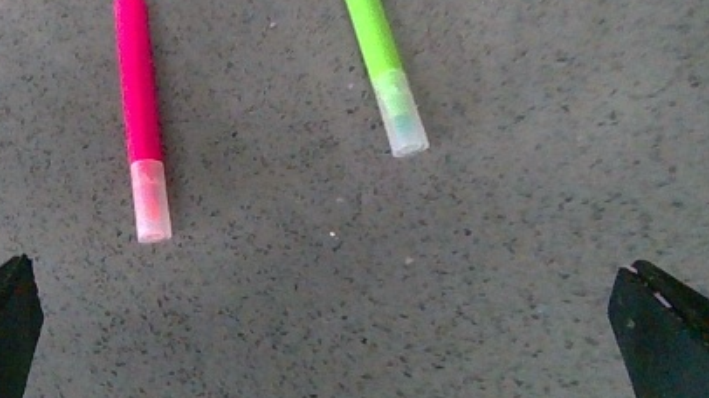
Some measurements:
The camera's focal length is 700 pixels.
In gripper-forward terms, how far away is the pink pen seen at [130, 9] from the tips? Give it in cm. Number only.
Answer: 25.9
Is the gripper currently to the right of the pink pen seen at [130, 9], so that it must move left? Answer yes or no.
Answer: Yes.
